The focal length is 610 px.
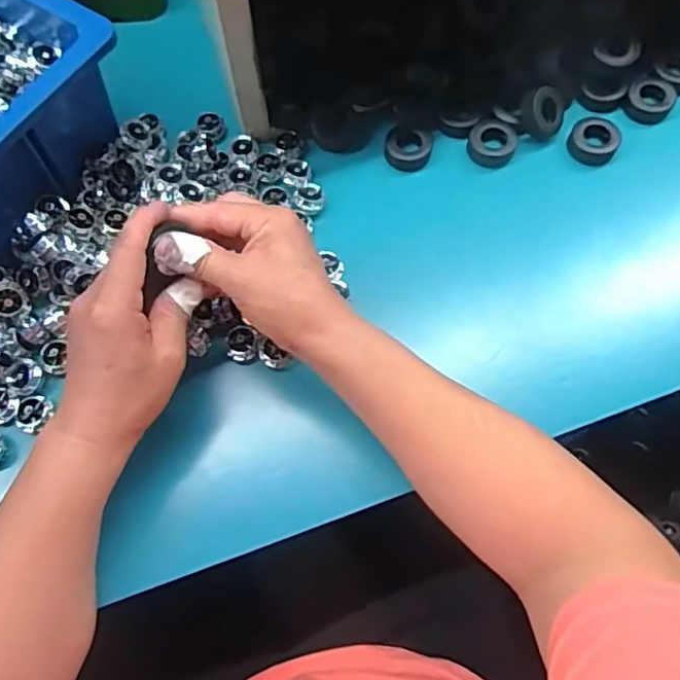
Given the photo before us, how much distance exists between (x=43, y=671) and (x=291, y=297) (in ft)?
0.84

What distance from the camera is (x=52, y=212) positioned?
441mm

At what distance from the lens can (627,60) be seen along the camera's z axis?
0.49 metres

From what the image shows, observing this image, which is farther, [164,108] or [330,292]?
[164,108]

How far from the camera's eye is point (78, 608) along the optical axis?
35.4 centimetres

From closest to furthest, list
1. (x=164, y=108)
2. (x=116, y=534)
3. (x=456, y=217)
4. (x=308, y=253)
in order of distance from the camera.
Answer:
(x=308, y=253) < (x=116, y=534) < (x=456, y=217) < (x=164, y=108)

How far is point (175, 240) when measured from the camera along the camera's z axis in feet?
1.14

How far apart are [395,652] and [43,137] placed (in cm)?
48.4

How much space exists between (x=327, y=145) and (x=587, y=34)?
21.9 cm

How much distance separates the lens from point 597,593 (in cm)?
29.5

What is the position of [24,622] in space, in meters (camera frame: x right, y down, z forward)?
(-0.176, 0.158, 0.328)

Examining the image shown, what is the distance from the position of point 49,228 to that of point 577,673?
1.383ft

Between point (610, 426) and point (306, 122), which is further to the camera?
point (610, 426)

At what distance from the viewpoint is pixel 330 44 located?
487 millimetres

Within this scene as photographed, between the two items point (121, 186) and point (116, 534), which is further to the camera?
point (121, 186)

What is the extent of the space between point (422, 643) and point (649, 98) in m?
0.51

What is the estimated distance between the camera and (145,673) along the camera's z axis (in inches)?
20.53

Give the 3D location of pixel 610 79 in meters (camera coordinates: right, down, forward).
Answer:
(0.220, -0.212, 0.508)

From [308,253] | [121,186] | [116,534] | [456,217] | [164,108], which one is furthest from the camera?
[164,108]

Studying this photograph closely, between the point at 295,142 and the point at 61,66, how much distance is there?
0.593 ft

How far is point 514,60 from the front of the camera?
19.55 inches

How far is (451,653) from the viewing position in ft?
1.79

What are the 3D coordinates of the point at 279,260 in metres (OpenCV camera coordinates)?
(-0.035, -0.045, 0.344)
